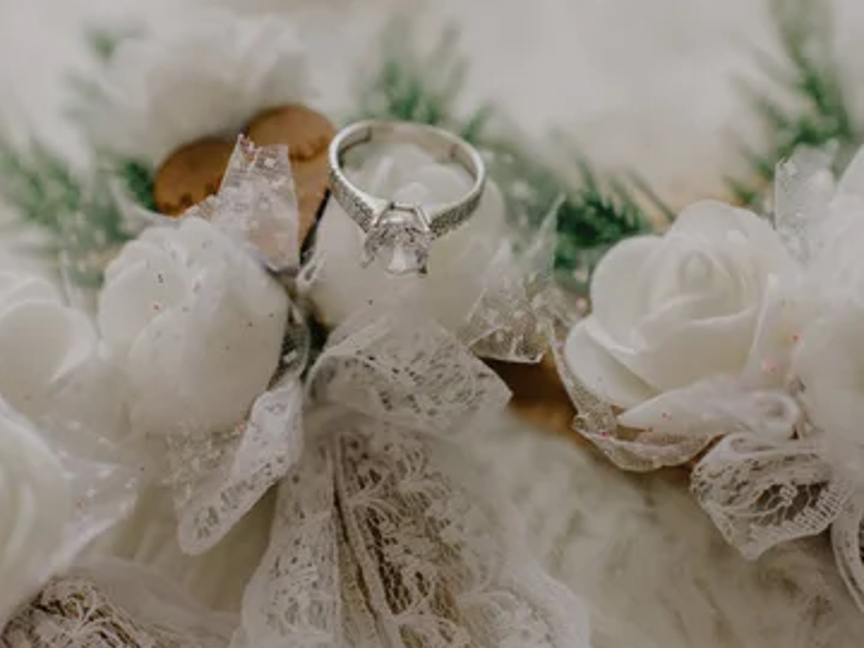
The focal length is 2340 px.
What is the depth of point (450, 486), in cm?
31.3
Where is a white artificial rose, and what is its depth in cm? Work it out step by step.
Pixel: (685, 315)
Endpoints: (591, 392), (778, 241)
Size in pixels = sqrt((778 - 591)^2 + (392 - 241)^2) = 240 px
True size ≈ 3.1 cm
Distance = focal length * true size / size in pixels = 2340 * 3.1 / 240 = 30.2 cm
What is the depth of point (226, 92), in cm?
34.0
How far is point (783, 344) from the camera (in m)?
0.298
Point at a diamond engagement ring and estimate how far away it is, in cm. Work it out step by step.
Pixel: (392, 217)
Endpoints: (394, 121), (414, 272)
Size in pixels = sqrt((414 - 394)^2 + (272 - 121)^2) = 152 px
True size ≈ 1.9 cm
Distance = focal length * true size / size in pixels = 2340 * 1.9 / 152 = 29.2 cm
